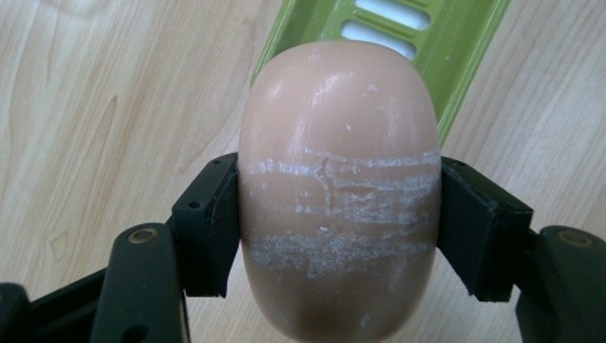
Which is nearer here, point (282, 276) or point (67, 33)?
point (282, 276)

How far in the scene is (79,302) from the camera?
0.062 meters

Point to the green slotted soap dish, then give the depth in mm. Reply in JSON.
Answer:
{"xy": [443, 43], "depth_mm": 153}

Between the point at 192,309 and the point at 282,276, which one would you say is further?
the point at 192,309

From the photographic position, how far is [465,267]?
0.242 feet

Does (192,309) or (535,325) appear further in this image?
(192,309)

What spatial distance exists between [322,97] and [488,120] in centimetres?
13.4

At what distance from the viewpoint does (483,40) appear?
13.6 cm

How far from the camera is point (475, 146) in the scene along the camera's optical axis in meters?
0.166

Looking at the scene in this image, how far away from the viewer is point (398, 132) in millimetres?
70

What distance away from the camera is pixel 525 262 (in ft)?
0.216

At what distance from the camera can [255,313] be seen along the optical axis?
0.186m

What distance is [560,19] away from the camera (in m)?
0.158

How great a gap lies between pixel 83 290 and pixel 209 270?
0.98 inches

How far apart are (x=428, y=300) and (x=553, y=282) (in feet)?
0.437

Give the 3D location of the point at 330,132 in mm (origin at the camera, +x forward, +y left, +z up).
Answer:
(69, -6, 9)

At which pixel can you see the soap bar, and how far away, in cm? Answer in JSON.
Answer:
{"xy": [339, 207], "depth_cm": 7.0}

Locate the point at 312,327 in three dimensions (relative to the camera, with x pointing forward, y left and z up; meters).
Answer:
(0.077, -0.002, -0.039)
